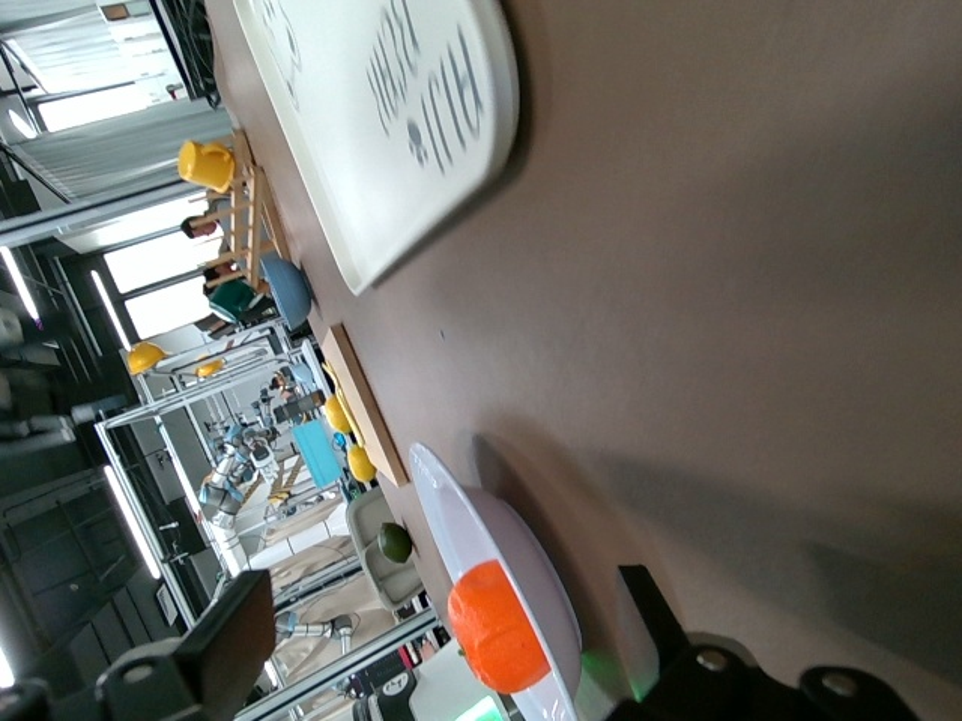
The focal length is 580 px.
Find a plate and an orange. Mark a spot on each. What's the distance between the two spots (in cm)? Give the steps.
Plate: at (502, 541), depth ≈ 29.2 cm
Orange: at (492, 630), depth ≈ 32.1 cm
Offset across the image ≈ 5.8 cm
Depth offset = 32.1 - 29.2 = 2.9 cm
Total distance = √(offset across the image² + depth offset²) = √(5.8² + 2.9²) = 6.5 cm
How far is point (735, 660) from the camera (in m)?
0.104
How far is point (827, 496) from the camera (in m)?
0.123
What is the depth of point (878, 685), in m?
0.095
